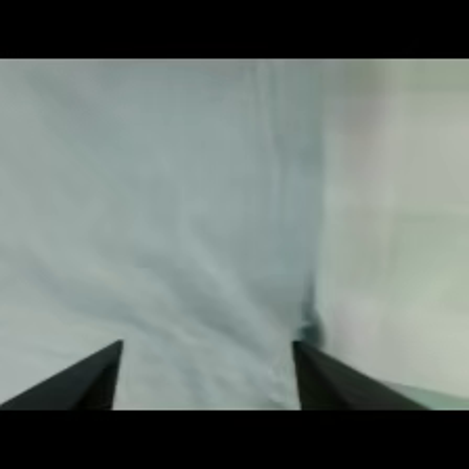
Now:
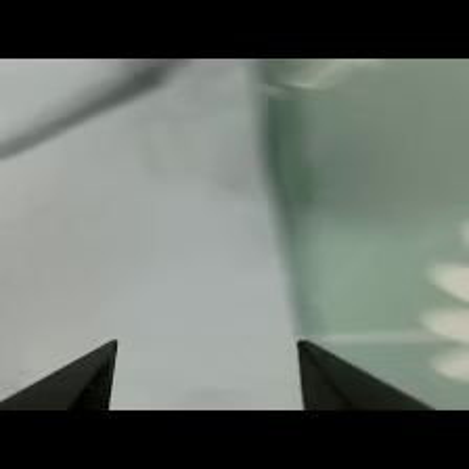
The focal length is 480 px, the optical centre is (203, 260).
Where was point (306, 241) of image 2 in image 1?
out of view
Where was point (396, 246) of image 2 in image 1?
out of view
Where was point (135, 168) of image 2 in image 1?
[169, 369]
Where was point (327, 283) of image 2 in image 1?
out of view
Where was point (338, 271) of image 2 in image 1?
out of view
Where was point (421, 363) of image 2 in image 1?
out of view
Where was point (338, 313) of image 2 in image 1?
out of view
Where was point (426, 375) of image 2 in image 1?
out of view
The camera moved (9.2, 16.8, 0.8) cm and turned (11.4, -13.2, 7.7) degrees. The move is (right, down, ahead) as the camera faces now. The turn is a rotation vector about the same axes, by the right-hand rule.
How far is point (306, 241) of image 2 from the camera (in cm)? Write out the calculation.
In image 1: out of view, so can't triangulate
Depth by eye ≈ 21.4 cm
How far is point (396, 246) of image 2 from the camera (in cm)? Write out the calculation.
In image 1: out of view, so can't triangulate
Depth by eye ≈ 19.2 cm
